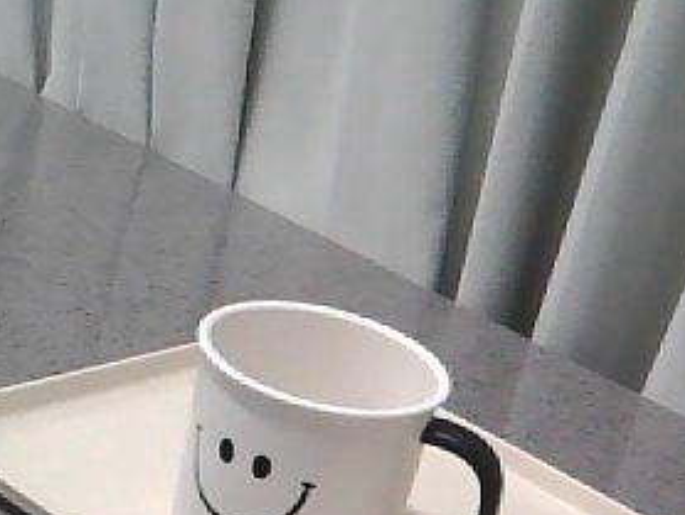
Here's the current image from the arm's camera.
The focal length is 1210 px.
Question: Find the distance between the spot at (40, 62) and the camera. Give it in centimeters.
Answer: around 105.2 centimeters

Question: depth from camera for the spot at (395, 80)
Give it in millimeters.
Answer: around 806 millimeters

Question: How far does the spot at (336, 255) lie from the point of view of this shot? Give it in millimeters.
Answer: around 839 millimeters

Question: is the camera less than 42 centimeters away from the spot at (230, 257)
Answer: nope

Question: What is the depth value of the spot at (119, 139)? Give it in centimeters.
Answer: around 98.2 centimeters

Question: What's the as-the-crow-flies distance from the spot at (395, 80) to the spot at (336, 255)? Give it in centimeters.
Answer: around 12.5 centimeters

